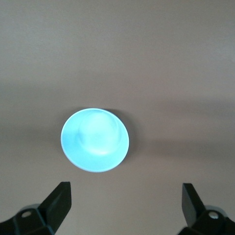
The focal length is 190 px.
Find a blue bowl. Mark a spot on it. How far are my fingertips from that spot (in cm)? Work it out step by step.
Where the fingertips would meet: at (128, 187), depth: about 16.4 cm
Blue bowl: at (94, 139), depth: about 37.3 cm
Ahead = object depth - fingertip depth = 37.3 - 16.4 = 20.9 cm
Right of the fingertips: about -8.0 cm
Down from the fingertips: about -1.8 cm
Total distance = sqrt(ahead^2 + right^2 + down^2) = sqrt(20.9^2 + (-8.0)^2 + (-1.8)^2) = 22.5 cm
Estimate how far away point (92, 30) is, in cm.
32.6
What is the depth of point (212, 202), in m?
0.412
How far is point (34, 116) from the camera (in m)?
0.363
